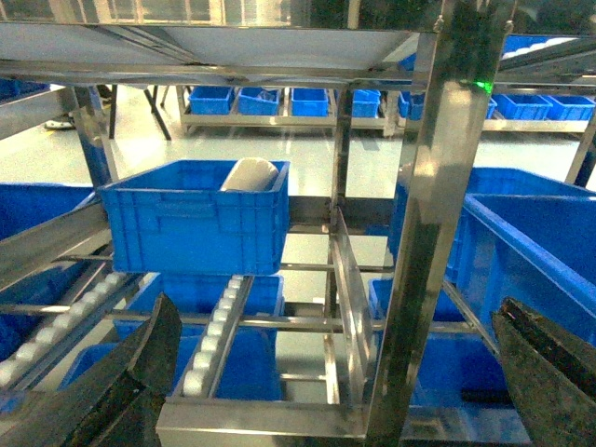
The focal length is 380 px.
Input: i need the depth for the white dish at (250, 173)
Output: 0.938 m.
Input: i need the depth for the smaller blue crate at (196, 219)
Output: 0.659 m.
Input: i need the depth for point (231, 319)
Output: 0.592 m.
